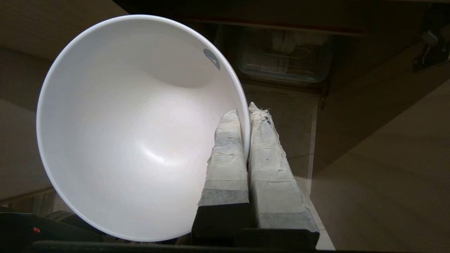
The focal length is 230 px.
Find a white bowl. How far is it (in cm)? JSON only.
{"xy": [134, 126], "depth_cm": 16.5}
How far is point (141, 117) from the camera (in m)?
0.17
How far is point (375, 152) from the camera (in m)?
0.39
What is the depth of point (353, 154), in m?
0.50
